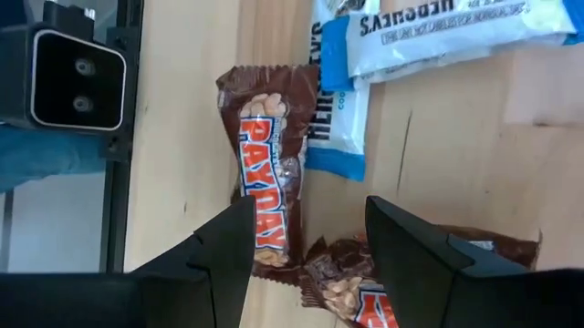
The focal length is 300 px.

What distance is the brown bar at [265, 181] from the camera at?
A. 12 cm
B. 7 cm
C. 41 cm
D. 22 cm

A.

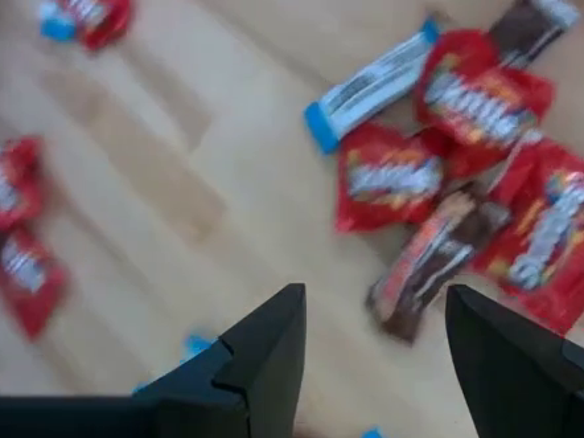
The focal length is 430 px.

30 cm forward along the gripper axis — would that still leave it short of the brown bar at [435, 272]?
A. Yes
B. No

B.

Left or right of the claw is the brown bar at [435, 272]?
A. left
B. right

B.

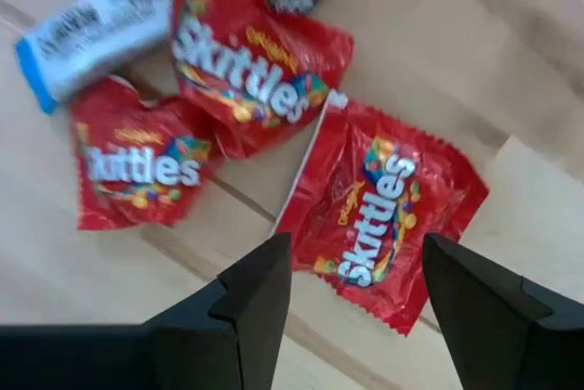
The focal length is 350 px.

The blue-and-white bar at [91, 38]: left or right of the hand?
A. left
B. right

A.

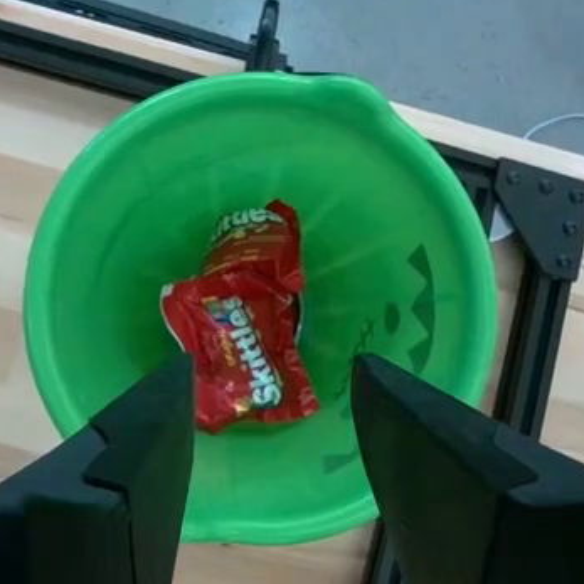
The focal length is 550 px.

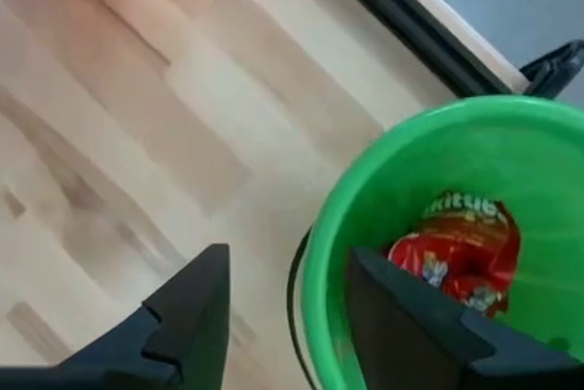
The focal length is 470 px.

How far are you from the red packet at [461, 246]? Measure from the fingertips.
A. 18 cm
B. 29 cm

A.

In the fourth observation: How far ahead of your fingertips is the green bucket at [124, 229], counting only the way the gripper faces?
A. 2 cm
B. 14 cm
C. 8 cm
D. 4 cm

B.

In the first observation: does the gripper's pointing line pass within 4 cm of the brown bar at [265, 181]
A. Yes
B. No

A.

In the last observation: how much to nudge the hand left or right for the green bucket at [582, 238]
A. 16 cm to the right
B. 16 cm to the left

A.

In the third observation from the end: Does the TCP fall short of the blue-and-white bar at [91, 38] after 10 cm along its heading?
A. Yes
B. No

B.

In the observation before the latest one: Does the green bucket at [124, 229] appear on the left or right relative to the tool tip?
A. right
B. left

B.

